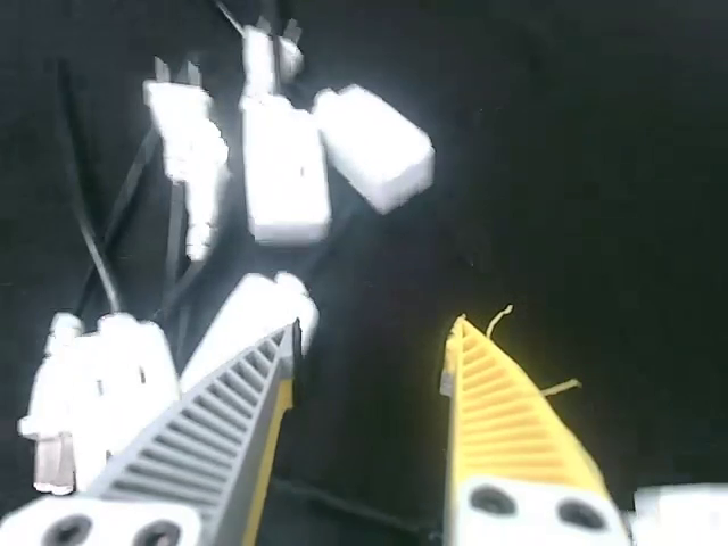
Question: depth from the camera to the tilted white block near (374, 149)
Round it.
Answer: Close to 21 centimeters.

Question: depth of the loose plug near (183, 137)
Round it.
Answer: Close to 21 centimeters.

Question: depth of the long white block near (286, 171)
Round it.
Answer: Close to 21 centimeters.

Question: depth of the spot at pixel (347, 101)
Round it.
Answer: Close to 23 centimeters.

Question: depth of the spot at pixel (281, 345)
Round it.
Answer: Close to 12 centimeters.

